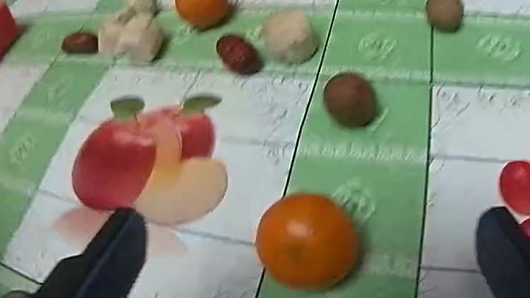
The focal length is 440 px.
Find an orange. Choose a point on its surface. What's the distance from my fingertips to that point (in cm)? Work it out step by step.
Where the fingertips would meet: pixel (313, 214), depth ~ 12.9 cm
Orange: pixel (304, 240), depth ~ 13.6 cm
Ahead = object depth - fingertip depth = 13.6 - 12.9 = 0.7 cm
Right of the fingertips ~ -0.3 cm
Down from the fingertips ~ 1.1 cm
Straight-line distance = sqrt(ahead**2 + right**2 + down**2) = sqrt(0.7**2 + (-0.3)**2 + 1.1**2) = 1.3 cm
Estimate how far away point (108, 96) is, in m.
0.241
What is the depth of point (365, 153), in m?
0.190
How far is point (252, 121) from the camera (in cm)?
21.2
